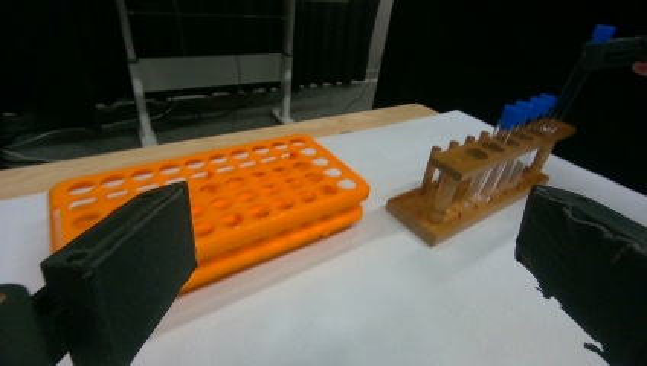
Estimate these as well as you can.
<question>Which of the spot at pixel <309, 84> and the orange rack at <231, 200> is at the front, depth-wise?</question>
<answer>Depth-wise, of the spot at pixel <309, 84> and the orange rack at <231, 200>, the nearer is the orange rack at <231, 200>.</answer>
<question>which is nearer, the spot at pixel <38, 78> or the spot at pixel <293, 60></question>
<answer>Measured from the camera, the closer of the spot at pixel <38, 78> and the spot at pixel <293, 60> is the spot at pixel <38, 78>.</answer>
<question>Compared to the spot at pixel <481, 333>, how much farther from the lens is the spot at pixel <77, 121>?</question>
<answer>In this image, the spot at pixel <77, 121> is behind the spot at pixel <481, 333> by roughly 1.21 m.</answer>
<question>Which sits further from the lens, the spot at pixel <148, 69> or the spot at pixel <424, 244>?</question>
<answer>Comparing the spot at pixel <148, 69> and the spot at pixel <424, 244>, the more distant object is the spot at pixel <148, 69>.</answer>
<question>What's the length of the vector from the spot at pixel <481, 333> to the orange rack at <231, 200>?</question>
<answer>The spot at pixel <481, 333> and the orange rack at <231, 200> are 0.22 m apart.</answer>
